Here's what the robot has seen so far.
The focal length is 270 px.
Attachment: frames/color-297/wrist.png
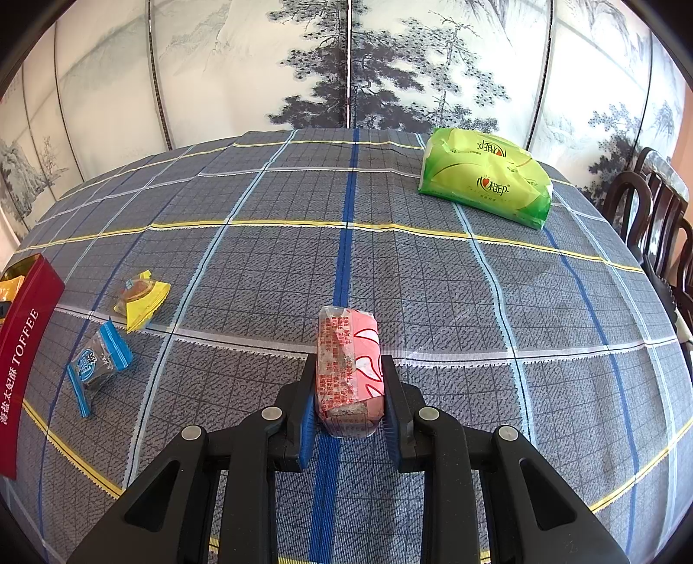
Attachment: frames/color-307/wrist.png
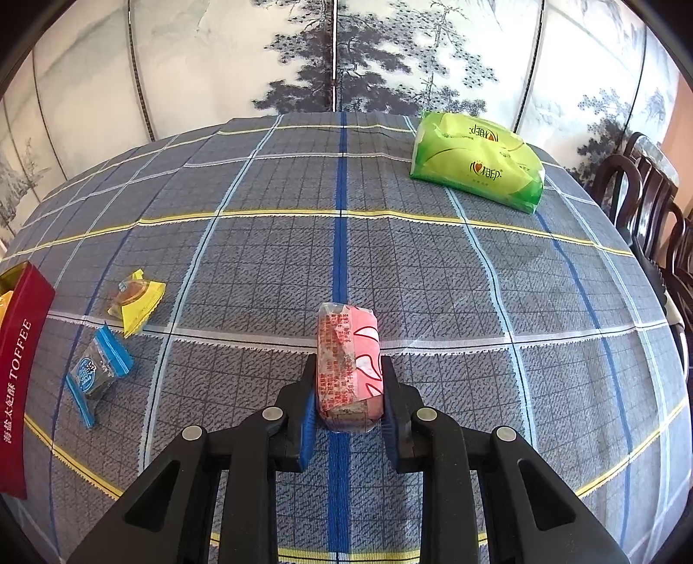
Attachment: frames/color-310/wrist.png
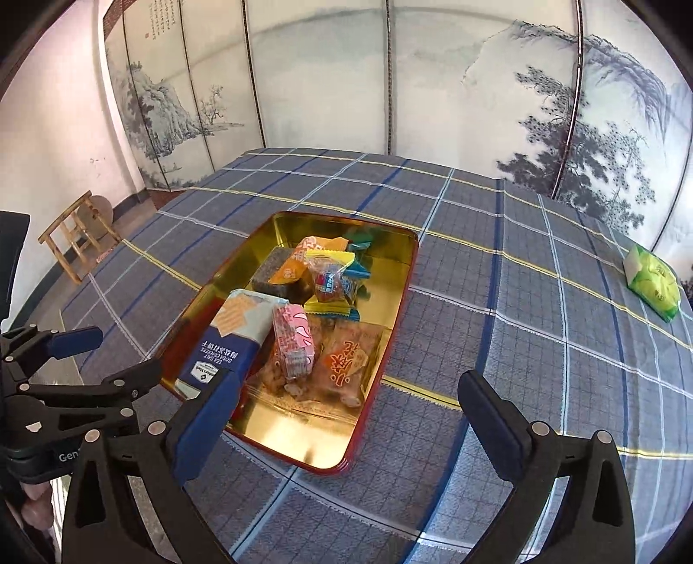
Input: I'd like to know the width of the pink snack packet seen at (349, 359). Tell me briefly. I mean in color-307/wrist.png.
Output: It's about 2.5 centimeters across.
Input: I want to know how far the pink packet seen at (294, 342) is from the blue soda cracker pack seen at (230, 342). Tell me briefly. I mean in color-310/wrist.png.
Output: It comes to 7.0 centimeters.
